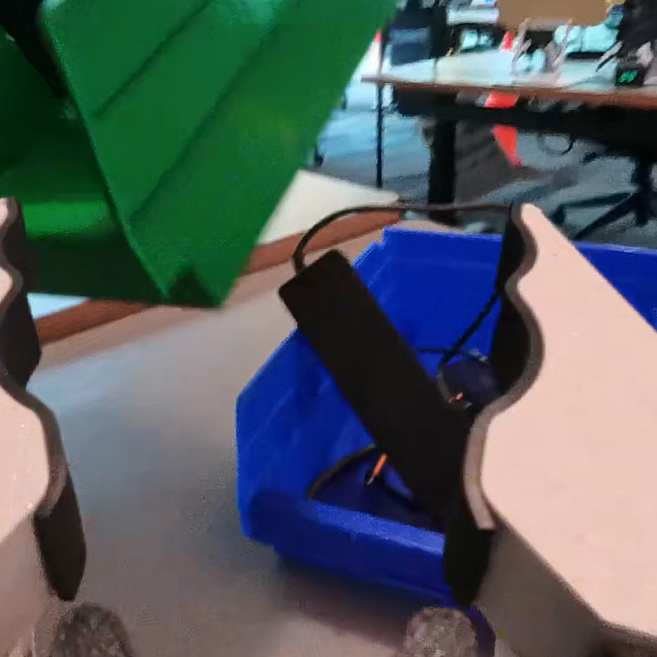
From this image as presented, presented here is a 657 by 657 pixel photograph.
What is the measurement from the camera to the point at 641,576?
7.0 centimetres

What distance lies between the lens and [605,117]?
1862mm

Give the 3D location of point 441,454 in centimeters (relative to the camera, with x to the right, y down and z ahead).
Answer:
(5.9, 6.6, 39.1)

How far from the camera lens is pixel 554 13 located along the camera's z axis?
1879mm

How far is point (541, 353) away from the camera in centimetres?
9.4

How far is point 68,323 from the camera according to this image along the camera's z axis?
25.24 inches

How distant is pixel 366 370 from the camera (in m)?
0.398

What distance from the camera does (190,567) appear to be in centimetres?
39.1

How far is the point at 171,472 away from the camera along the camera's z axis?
1.519 ft

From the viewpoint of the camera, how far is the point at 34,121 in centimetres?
34.6
